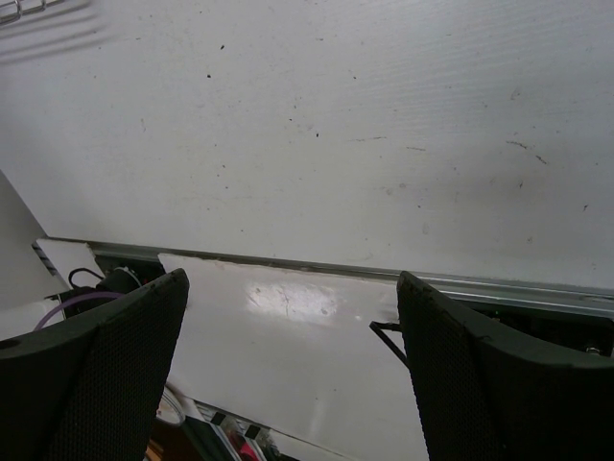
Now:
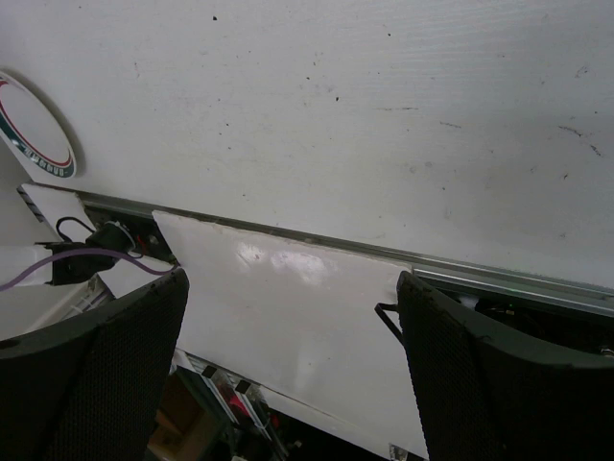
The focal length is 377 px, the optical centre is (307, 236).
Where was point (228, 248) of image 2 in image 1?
[230, 284]
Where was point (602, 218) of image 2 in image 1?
[560, 220]
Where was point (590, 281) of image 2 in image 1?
[563, 282]
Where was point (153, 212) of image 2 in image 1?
[159, 255]
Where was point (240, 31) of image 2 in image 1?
[230, 85]
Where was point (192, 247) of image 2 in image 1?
[196, 286]
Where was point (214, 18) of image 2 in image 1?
[208, 76]
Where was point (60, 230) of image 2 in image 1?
[72, 281]
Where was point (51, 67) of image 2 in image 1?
[68, 130]
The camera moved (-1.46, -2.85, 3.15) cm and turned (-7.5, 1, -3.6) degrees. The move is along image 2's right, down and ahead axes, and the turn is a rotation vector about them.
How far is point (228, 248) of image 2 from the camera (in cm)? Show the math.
Same point in image 1: (230, 284)
Lens distortion: small
Without the rotation = (230, 284) rotated by (7.5, -1, 3.6) degrees = (222, 229)
Shift in y = 229 - 248 = -19 px
Pixels from centre = 229 - 236 = -7 px
Depth = (focal length * move down - pixels from centre * move ahead) / shift = (377 * (-2.85) - (-7) * 3.15) / (-19) = (-1074.45 - (-22.05)) / (-19) = -1052.4 / (-19) = 55.4 cm
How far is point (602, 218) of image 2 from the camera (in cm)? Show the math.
Same point in image 1: (560, 220)
Lens distortion: small
Without the rotation = (560, 220) rotated by (7.5, -1, 3.6) degrees = (555, 186)
Shift in x = 555 - 602 = -47 px
Pixels from centre = 555 - 307 = 248 px
Depth = (focal length * move right - pixels from centre * move ahead) / shift = (377 * (-1.46) - 248 * 3.15) / (-47) = (-550.42 - 781.2) / (-47) = -1331.62 / (-47) = 28.3 cm
